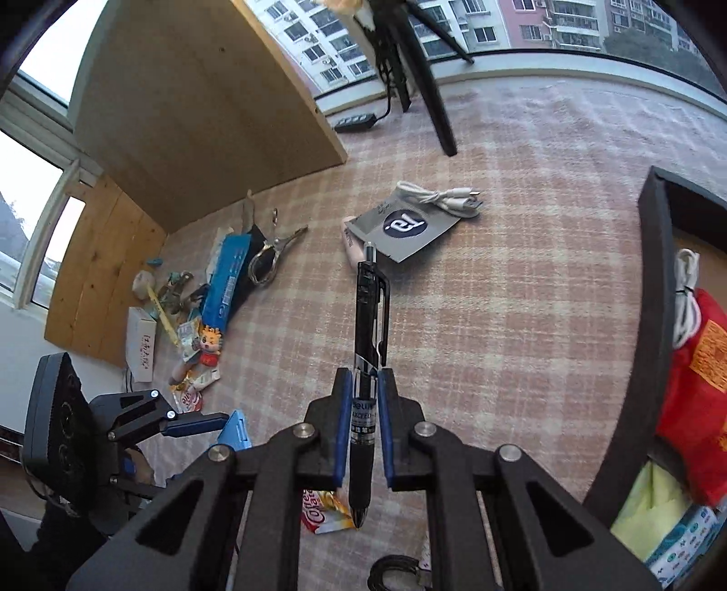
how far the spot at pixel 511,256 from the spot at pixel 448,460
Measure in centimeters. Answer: 16.7cm
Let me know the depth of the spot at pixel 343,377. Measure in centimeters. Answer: 10.7cm
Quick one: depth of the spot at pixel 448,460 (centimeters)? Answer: 6.5cm
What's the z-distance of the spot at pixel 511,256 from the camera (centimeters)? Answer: 18.5cm
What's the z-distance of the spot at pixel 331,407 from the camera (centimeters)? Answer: 9.3cm
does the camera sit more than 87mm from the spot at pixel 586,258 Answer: yes
